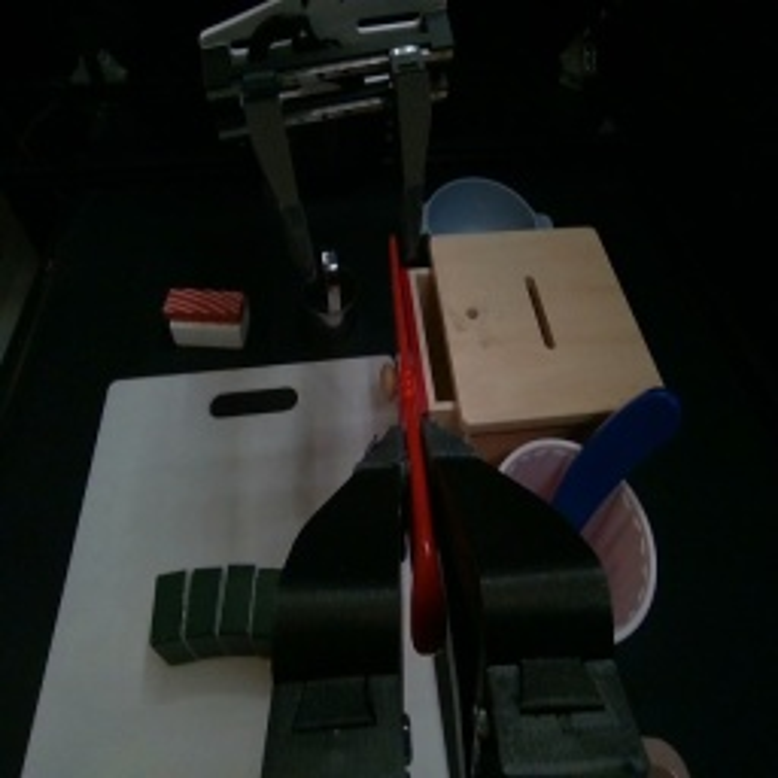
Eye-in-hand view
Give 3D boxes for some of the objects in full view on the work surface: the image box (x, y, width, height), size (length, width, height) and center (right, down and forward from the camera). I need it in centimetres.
red and white block: [164, 289, 85, 60]; [7.8, 2.8, 3.4]; [-17.7, -4.9, 47.1] cm

